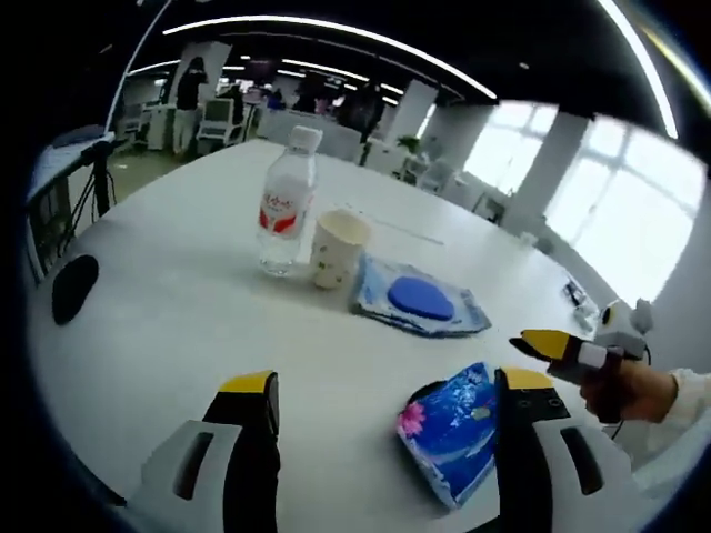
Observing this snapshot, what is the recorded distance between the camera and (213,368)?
154 mm

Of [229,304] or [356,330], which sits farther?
[356,330]

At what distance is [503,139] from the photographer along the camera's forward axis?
3097 mm

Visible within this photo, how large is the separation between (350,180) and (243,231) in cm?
51.7

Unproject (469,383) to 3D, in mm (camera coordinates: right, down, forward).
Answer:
(91, 112, 208)

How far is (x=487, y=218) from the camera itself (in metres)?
2.859

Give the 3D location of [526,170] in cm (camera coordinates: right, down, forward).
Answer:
(209.9, -147.1, 266.4)

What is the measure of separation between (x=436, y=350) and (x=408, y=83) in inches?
231.82

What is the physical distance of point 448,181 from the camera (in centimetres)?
312.7

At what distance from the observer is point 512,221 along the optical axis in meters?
1.346

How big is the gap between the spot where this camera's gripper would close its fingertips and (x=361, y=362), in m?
0.114

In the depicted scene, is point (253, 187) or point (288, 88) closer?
point (253, 187)

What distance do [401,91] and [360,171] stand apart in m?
5.203

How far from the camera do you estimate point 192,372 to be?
140 millimetres

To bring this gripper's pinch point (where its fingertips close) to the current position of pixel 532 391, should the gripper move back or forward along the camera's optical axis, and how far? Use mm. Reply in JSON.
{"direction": "back", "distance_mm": 48}

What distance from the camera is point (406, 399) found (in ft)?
0.697

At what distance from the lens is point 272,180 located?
8.12 inches

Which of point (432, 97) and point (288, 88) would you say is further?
point (432, 97)

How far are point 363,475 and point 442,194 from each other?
3.514 metres

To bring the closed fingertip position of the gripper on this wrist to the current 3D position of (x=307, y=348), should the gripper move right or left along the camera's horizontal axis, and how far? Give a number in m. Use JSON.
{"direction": "left", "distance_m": 0.068}

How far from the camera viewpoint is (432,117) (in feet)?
16.915

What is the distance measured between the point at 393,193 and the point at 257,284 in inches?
26.51

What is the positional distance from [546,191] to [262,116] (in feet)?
16.917

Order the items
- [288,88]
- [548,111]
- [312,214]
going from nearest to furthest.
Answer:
[312,214] → [548,111] → [288,88]

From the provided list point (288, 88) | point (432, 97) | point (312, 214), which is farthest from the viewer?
point (432, 97)

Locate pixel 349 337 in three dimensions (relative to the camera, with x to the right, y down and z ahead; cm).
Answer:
(-3.2, 6.9, 25.0)

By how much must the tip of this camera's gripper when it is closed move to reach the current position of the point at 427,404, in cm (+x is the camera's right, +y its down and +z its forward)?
(4.5, 6.5, 5.8)
